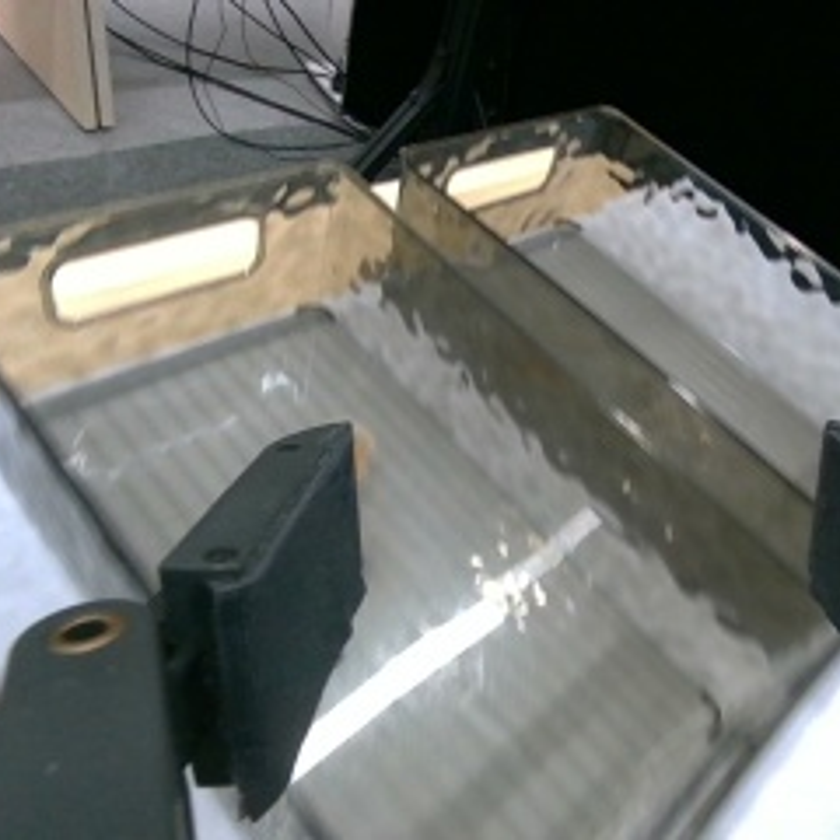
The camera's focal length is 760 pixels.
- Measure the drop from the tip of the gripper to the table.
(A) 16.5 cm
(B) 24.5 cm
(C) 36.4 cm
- (A) 16.5 cm
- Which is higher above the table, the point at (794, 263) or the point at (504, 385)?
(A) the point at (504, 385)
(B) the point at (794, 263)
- (B) the point at (794, 263)
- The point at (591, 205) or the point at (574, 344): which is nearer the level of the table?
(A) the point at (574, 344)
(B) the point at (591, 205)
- (B) the point at (591, 205)
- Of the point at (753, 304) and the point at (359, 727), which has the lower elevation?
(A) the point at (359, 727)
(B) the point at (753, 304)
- (A) the point at (359, 727)
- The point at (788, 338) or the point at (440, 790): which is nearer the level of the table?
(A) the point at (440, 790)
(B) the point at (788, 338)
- (A) the point at (440, 790)
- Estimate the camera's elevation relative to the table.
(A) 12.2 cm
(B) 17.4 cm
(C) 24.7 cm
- (C) 24.7 cm
